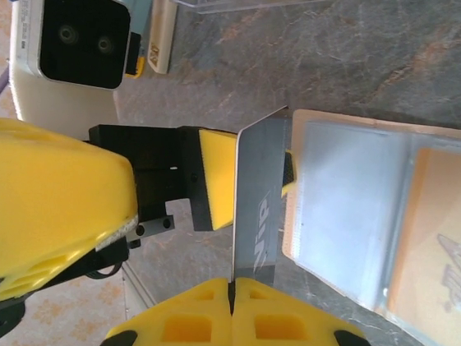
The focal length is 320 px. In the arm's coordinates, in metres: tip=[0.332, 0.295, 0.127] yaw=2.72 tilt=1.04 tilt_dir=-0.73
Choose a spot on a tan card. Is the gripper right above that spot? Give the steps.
Tan card: at (453, 251)
Going straight down, the gripper lands at: (421, 230)
Error right in the picture ≈ 0.013 m
Error up in the picture ≈ -0.005 m
Picture right, in the arm's axes = (cos(yaw), sin(yaw)) = (cos(2.72), sin(2.72)) = (-0.912, 0.409)
Picture up, in the arm's axes = (-sin(yaw), cos(yaw)) = (-0.409, -0.912)
Move = error right * picture right + error up * picture up = 0.013 * (-0.912, 0.409) + (-0.005) * (-0.409, -0.912) = (-0.010, 0.010) m
Target = tip + move = (0.332, 0.295) + (-0.010, 0.010) = (0.322, 0.305) m
Distance to move = sqrt((-0.010)^2 + 0.010^2) = 0.014 m
Lined up (within 0.02 m)? 0.014 < 0.02, so yes
